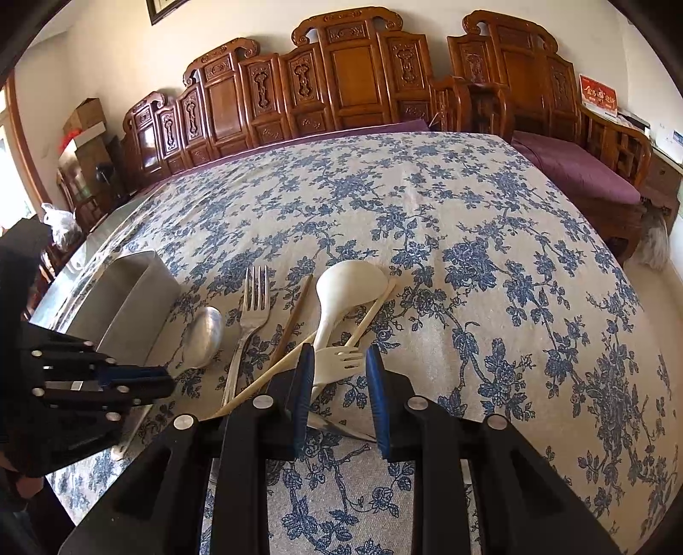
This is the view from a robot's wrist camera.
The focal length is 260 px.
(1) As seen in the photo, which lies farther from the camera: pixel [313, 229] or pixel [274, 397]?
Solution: Pixel [313, 229].
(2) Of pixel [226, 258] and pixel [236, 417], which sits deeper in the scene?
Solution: Pixel [226, 258].
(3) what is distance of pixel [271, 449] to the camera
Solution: 0.063 m.
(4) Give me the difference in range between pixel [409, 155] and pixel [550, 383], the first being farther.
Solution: 0.280 m.
